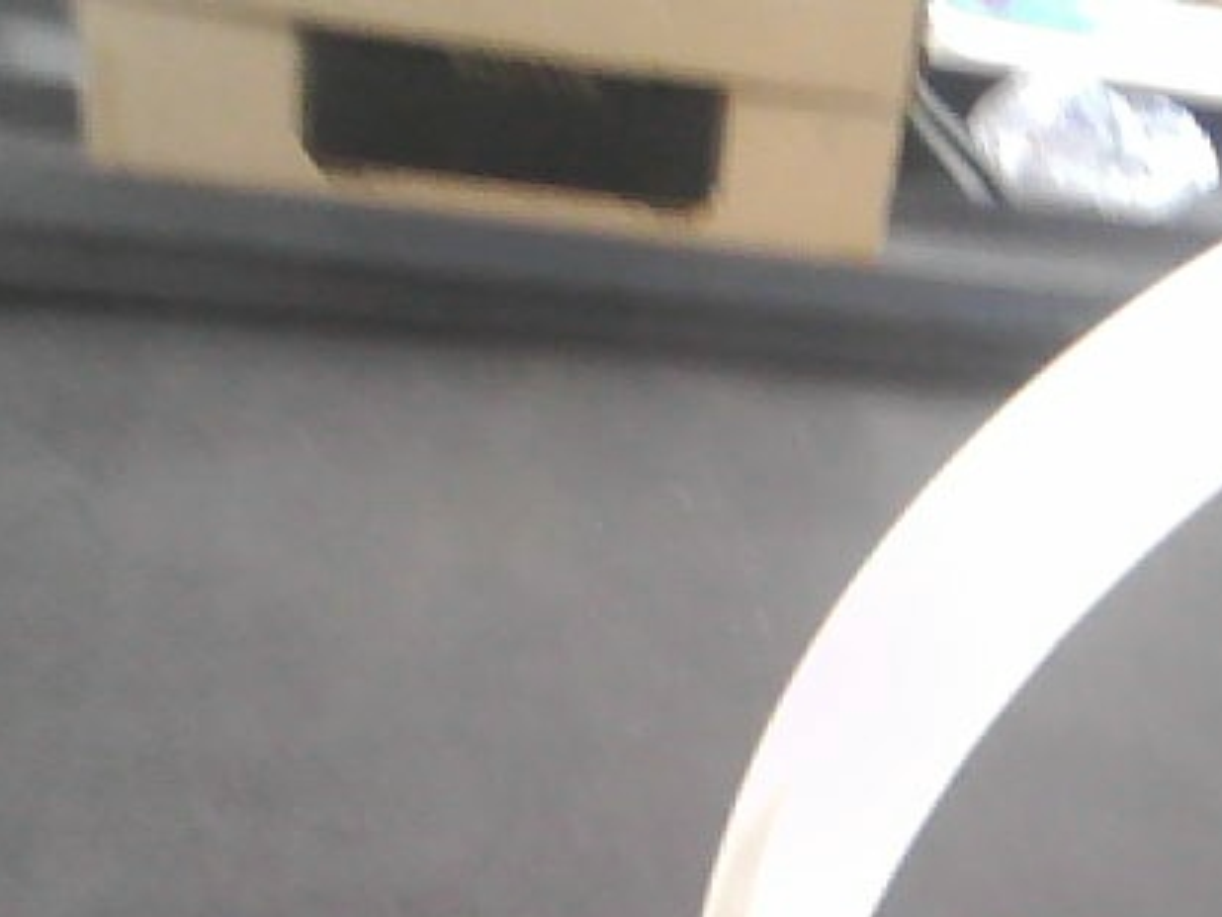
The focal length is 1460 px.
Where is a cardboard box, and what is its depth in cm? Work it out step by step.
Location: (689, 120)
Edge pixels: (87, 129), (897, 129)
Size in pixels = 897 − 87 = 810 px
Real size ≈ 45.6 cm
Distance = focal length × real size / size in pixels = 1460 × 45.6 / 810 = 82.2 cm
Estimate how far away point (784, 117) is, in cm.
86.3
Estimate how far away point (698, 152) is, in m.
0.865
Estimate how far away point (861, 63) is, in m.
0.852
